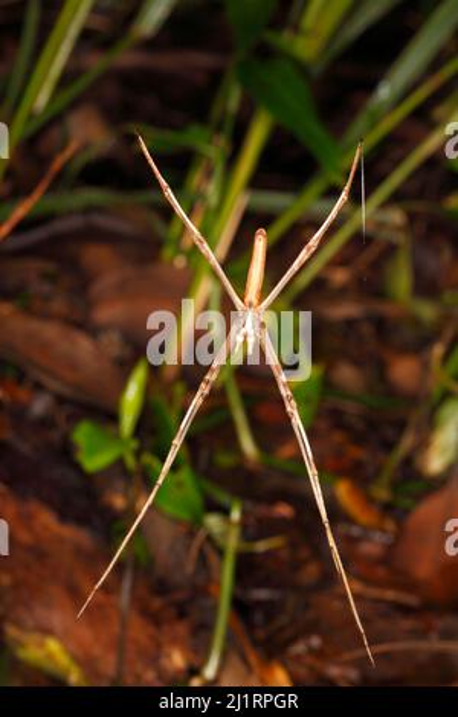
less depth (the dry brown leaf seen at (361, 507) vs the spider seen at (248, 337)) - the spider
viewer distance to the narrow leaf seen at (290, 104) - 382 mm
